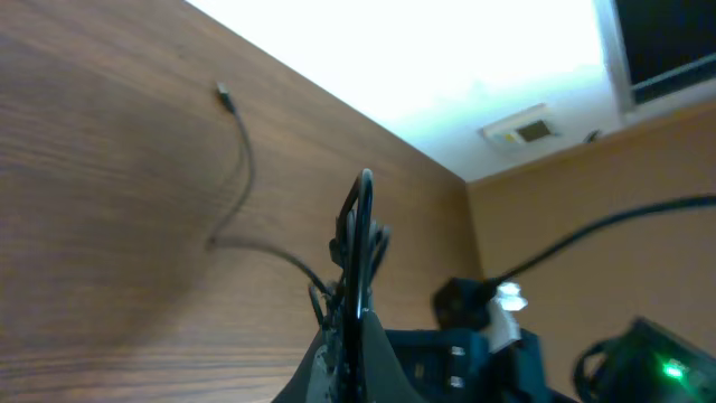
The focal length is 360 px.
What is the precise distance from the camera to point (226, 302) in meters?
0.357

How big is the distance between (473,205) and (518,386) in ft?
2.613

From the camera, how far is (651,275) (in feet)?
2.271

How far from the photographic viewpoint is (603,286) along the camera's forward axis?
73.7 cm

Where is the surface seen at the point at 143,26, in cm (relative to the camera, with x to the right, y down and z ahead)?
(-22.4, -18.3, 37.4)

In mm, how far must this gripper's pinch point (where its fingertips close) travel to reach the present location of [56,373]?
269

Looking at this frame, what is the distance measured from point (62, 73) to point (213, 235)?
187 millimetres

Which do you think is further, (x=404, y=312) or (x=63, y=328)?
(x=404, y=312)

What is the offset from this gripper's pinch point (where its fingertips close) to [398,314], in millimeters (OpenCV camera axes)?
(64, 142, 475)

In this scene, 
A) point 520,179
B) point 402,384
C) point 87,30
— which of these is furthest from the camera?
point 520,179

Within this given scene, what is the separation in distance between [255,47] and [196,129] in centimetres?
17.6

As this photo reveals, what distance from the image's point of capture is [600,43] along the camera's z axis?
55.2 centimetres

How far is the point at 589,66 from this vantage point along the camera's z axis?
595 mm

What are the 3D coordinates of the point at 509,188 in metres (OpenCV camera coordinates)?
(0.381, -0.034, 0.915)

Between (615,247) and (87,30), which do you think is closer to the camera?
(87,30)

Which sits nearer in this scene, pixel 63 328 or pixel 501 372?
pixel 501 372

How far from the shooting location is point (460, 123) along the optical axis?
72.3cm

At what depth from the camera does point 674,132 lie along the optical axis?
0.732 metres

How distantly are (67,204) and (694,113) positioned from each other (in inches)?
39.97

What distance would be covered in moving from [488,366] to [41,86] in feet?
1.297

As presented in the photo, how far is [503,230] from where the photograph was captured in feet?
2.941

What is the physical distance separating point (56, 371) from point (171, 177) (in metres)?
0.177

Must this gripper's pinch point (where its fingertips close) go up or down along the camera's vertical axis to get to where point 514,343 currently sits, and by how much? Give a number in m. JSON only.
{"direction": "down", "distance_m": 0.056}

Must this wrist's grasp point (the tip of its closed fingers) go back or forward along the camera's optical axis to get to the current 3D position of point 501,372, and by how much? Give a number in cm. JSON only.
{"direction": "forward", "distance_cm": 12.8}

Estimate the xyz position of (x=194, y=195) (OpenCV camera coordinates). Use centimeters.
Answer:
(-16.6, -0.7, 36.4)

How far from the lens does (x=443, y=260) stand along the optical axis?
74.7 cm

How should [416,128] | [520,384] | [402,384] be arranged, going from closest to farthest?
[402,384]
[520,384]
[416,128]
